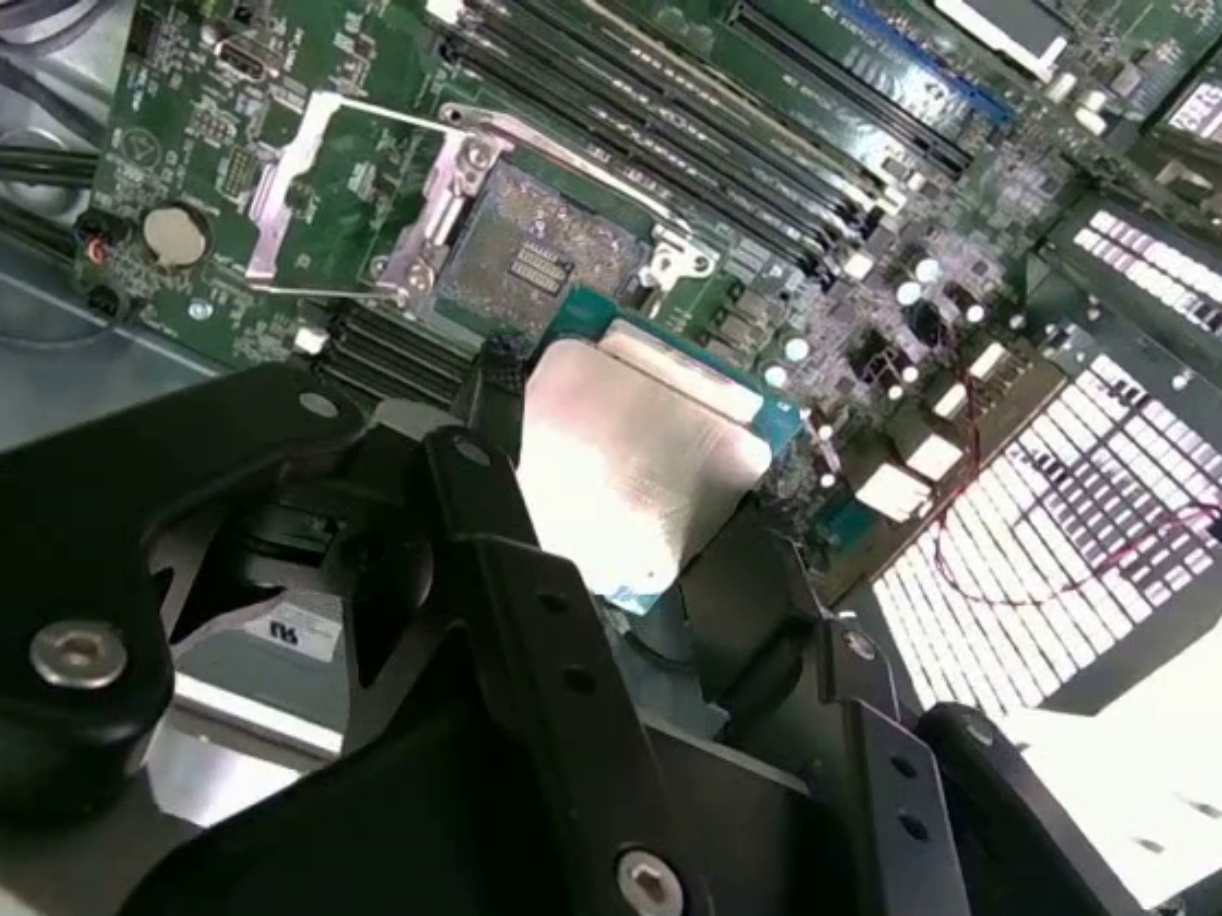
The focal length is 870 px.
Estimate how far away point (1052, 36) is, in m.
0.197
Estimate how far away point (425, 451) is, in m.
0.108
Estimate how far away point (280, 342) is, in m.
0.318
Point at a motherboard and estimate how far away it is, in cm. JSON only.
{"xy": [368, 186], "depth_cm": 28.5}
